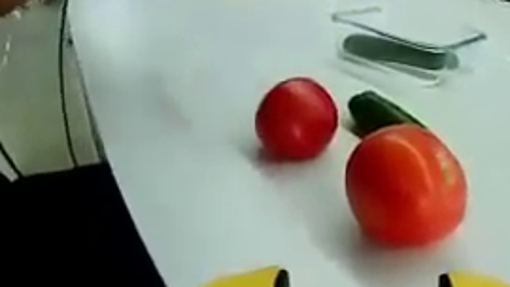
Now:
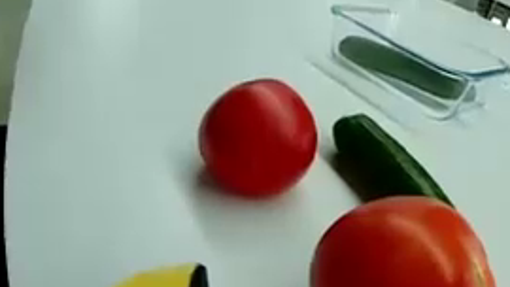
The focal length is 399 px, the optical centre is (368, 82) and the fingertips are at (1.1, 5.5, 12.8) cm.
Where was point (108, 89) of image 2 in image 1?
[172, 110]
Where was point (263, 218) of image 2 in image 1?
[310, 170]
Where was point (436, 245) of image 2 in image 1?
[418, 152]
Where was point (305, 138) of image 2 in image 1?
[329, 113]
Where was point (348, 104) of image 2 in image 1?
[357, 86]
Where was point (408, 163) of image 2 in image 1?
[405, 117]
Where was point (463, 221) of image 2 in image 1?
[435, 137]
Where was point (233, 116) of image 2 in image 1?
[276, 108]
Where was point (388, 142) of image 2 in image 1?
[389, 106]
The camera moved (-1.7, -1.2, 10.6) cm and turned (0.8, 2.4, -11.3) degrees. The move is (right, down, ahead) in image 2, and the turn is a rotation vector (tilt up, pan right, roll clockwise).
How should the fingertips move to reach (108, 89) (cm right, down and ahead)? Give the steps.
In image 1: (172, 110)
Lens distortion: too large to triangulate
Estimated depth ≈ 26.9 cm
Right of the camera ≈ -20.8 cm
Down from the camera ≈ 0.6 cm
Offset = (right, down, depth) - fingertips = (-20.8, 0.6, 26.9) - (1.1, 5.5, 12.8) = (-21.9, -4.9, 14.1) cm
Between the fingers? no
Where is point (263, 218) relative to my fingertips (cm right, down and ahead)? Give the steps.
In image 1: (310, 170)
Lens distortion: too large to triangulate
Estimated depth ≈ 21.0 cm
Right of the camera ≈ -6.0 cm
Down from the camera ≈ 7.7 cm
Offset = (right, down, depth) - fingertips = (-6.0, 7.7, 21.0) - (1.1, 5.5, 12.8) = (-7.1, 2.2, 8.2) cm
Between the fingers? no
